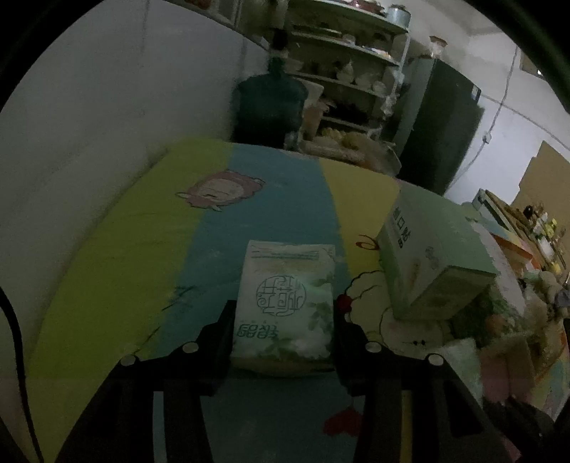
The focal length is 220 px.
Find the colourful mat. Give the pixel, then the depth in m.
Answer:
[143, 249], 0.154 m

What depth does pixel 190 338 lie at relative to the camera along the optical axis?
11.6 centimetres

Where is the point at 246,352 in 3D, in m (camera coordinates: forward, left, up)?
(0.088, 0.016, -0.046)

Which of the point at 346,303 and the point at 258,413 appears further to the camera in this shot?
the point at 346,303

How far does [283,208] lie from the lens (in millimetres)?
212

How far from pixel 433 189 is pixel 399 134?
65.4 cm

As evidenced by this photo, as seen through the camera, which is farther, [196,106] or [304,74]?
[304,74]

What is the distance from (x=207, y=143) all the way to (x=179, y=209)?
17.6 cm

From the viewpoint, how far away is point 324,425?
9.0 cm

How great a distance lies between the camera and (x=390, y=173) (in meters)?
0.912

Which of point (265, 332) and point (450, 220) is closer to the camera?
point (265, 332)

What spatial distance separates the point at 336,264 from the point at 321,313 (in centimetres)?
7.8

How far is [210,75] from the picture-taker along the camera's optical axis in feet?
1.247

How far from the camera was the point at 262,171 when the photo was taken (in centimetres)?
25.9

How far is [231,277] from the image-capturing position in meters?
0.151

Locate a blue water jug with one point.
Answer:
(271, 103)

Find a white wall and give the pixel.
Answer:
[89, 125]

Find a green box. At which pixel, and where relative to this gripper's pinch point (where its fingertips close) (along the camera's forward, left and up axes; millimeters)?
(435, 260), offset (-23, -91, 27)

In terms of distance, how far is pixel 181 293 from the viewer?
0.444 feet

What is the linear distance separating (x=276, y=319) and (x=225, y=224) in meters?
0.114

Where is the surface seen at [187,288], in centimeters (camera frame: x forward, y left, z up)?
(13.9, 6.6, -2.8)
